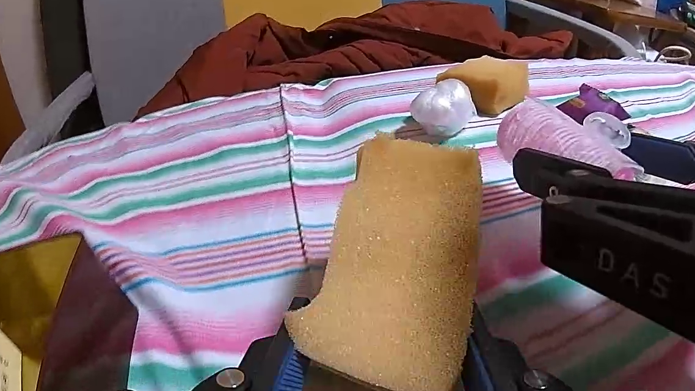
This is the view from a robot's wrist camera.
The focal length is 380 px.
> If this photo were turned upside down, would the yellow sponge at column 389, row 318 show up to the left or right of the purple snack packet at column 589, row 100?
Right.
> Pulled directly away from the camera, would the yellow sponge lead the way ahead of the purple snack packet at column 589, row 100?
No.
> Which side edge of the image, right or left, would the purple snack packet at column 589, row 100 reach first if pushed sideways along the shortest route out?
Right.
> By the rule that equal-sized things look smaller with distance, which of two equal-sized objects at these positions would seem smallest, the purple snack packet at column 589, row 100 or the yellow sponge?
The purple snack packet.
